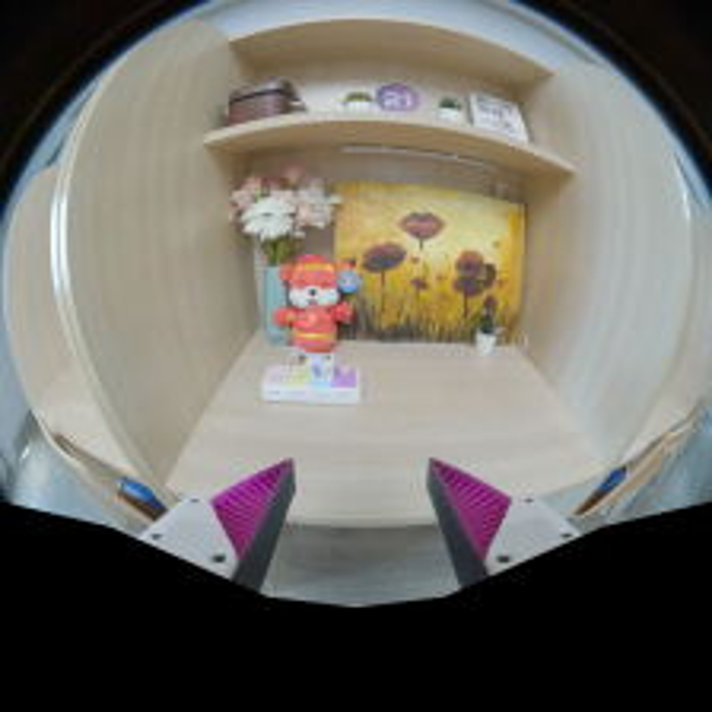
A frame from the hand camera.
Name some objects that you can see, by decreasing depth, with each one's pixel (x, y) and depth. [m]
1. small potted plant: [487, 332]; 0.654 m
2. yellow poppy painting: [427, 259]; 0.635 m
3. blue vase: [274, 290]; 0.619 m
4. red plush toy: [313, 281]; 0.592 m
5. flower bouquet: [278, 211]; 0.513 m
6. white box: [278, 386]; 0.493 m

